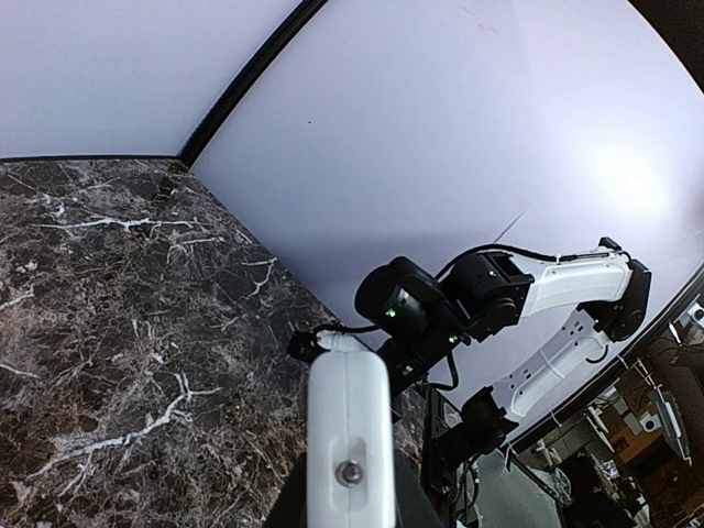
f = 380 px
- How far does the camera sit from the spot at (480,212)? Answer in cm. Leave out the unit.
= 68.6
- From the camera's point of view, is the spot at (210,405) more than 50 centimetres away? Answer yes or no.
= no
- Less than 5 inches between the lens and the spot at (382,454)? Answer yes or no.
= yes
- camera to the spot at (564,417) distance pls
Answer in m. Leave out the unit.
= 0.716
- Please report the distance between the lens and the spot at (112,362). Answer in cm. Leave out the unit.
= 29.9
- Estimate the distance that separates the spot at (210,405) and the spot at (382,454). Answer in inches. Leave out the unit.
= 13.3
